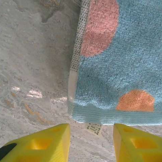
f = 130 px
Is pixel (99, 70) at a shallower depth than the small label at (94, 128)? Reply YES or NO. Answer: YES
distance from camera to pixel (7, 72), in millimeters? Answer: Seen from the camera, pixel (7, 72) lies at a depth of 104 mm.
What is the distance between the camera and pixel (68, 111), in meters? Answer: The range from the camera to pixel (68, 111) is 0.115 m.
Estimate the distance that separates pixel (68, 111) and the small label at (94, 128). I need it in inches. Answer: Going straight from pixel (68, 111) to the small label at (94, 128) covers 1.4 in.
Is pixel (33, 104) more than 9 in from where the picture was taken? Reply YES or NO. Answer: NO
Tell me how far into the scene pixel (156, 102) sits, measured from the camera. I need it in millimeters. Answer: Seen from the camera, pixel (156, 102) lies at a depth of 122 mm.
